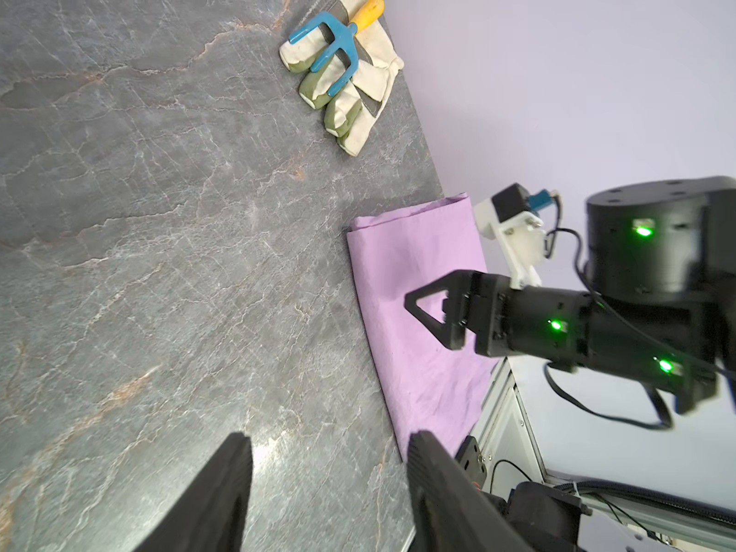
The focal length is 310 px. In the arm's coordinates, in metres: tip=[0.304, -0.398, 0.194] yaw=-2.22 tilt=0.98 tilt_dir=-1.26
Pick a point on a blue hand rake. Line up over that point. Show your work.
Blue hand rake: at (341, 40)
Going straight down, the gripper lands at: (324, 447)
Offset right in the image ≈ 0.144 m
Offset up in the image ≈ 0.391 m
Image right, in the arm's axes = (cos(yaw), sin(yaw)) = (cos(-2.22), sin(-2.22)) = (-0.605, -0.797)
Image up, in the arm's axes = (-sin(yaw), cos(yaw)) = (0.797, -0.605)
Move = offset right × image right + offset up × image up = 0.144 × (-0.605, -0.797) + 0.391 × (0.797, -0.605) = (0.225, -0.351) m
Target = tip + move = (0.304, -0.398) + (0.225, -0.351) = (0.529, -0.749) m
Distance to move = √(0.225² + (-0.351)²) = 0.417 m
Already lined up (within 0.02 m)? 0.417 ≥ 0.02, so no
